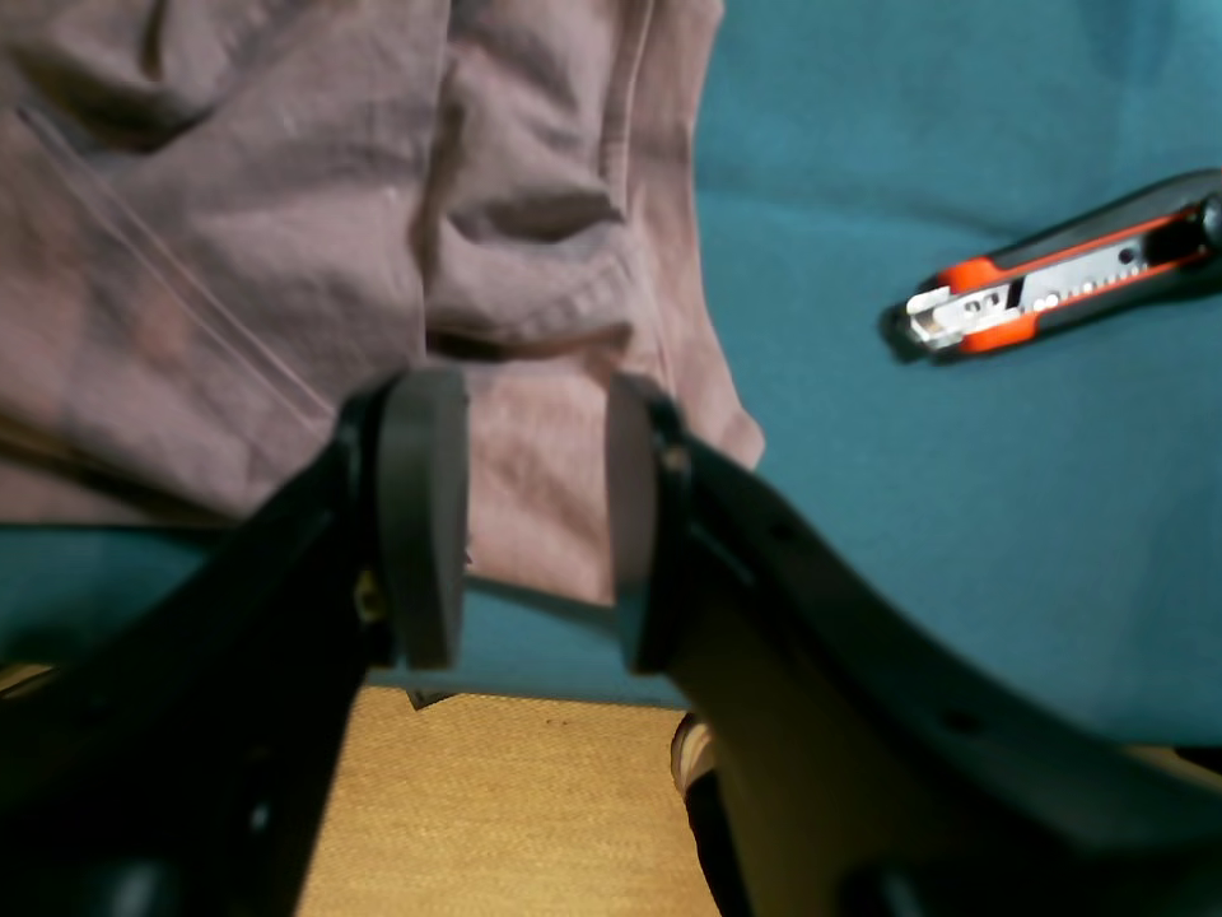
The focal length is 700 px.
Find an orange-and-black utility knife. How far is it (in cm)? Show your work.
Pixel: (1216, 227)
Edge pixels: (1088, 214), (1113, 310)
Span in pixels = √((1113 − 1088)² + (310 − 214)²) = 99 px
Actual span ≈ 3.3 cm
Depth = focal length × actual span ÷ span in pixels = 700 × 3.3 ÷ 99 = 23.3 cm
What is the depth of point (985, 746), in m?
0.051
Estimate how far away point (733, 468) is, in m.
0.091
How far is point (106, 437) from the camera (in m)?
0.191
